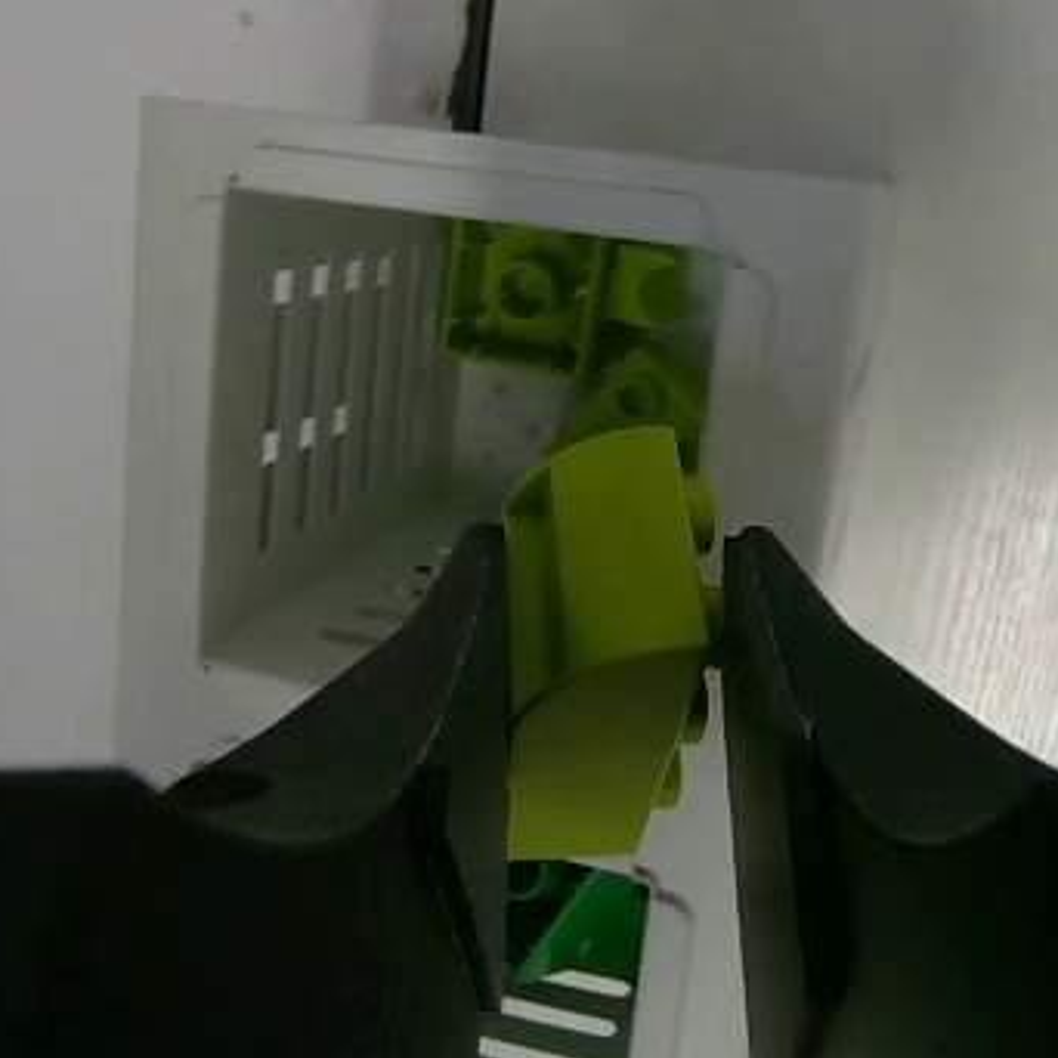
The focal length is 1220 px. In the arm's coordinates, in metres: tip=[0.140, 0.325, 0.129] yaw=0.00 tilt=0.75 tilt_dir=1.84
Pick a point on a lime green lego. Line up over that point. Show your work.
Lime green lego: pixel (601, 694)
Where the gripper would land: (624, 559)
Gap right in the image ~ 0.003 m
Gap up in the image ~ -0.009 m
Image right, in the arm's axes = (cos(yaw), sin(yaw)) = (cos(0.00), sin(0.00)) = (1.000, 0.000)
Image up, in the arm's axes = (-sin(yaw), cos(yaw)) = (0.000, 1.000)
Move = gap right * image right + gap up * image up = 0.003 * (1.000, 0.000) + (-0.009) * (0.000, 1.000) = (0.003, -0.009) m
New position = tip + move = (0.140, 0.325) + (0.003, -0.009) = (0.143, 0.316) m
Length of the move = sqrt(0.003**2 + (-0.009)**2) = 0.009 m
Lined up already (within 0.02 m)? 0.009 < 0.02, so yes
